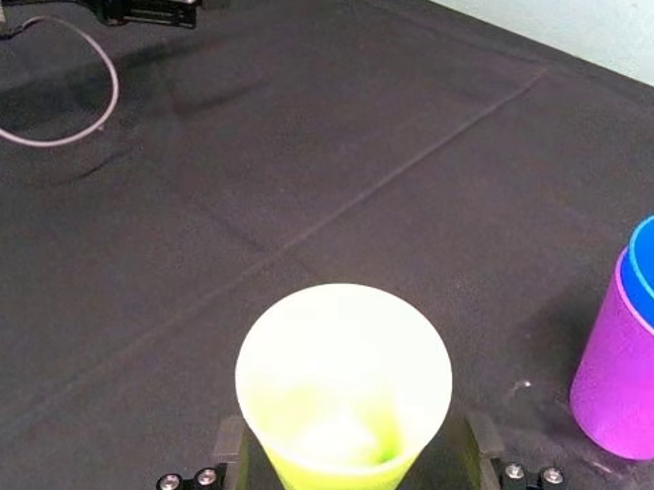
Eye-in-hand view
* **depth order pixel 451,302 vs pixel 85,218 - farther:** Pixel 85,218
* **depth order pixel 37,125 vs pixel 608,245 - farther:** Pixel 37,125
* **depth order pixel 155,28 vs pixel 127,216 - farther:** Pixel 155,28
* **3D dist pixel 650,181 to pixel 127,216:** 13 inches
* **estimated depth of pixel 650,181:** 14 inches
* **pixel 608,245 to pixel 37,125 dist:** 16 inches
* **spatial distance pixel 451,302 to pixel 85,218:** 9 inches
